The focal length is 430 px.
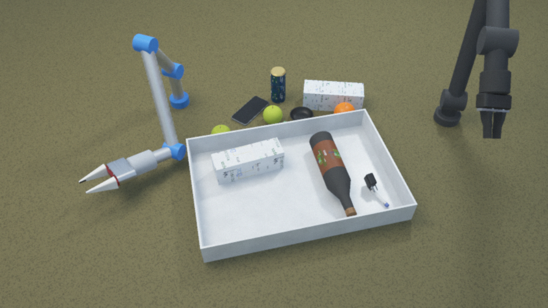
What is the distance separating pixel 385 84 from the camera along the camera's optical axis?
1.657 m

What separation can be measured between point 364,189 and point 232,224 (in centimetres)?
41.4

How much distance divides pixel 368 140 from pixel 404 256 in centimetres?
43.2

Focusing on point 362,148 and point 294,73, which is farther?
point 294,73

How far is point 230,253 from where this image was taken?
116.5 cm

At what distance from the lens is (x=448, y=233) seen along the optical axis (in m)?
1.220

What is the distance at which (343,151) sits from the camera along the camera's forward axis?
4.679 ft

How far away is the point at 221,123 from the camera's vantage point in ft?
4.996

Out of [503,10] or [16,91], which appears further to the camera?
[16,91]

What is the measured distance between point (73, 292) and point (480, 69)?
1.614 meters

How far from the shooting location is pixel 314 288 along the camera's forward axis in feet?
3.666

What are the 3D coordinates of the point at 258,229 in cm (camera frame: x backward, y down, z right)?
(-123.1, 21.5, -4.4)

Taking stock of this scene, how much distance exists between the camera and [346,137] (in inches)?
57.73

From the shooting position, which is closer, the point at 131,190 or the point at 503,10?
the point at 503,10

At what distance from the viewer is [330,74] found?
1.699 meters

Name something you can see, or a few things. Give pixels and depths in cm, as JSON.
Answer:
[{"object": "bowl", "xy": [301, 113], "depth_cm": 154.7}, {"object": "marker", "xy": [379, 198], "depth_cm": 128.6}, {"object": "box", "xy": [248, 161], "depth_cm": 130.5}]

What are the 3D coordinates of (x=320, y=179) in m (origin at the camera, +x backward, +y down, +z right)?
(-1.347, 0.081, 0.144)

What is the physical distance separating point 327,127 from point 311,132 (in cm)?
5.9
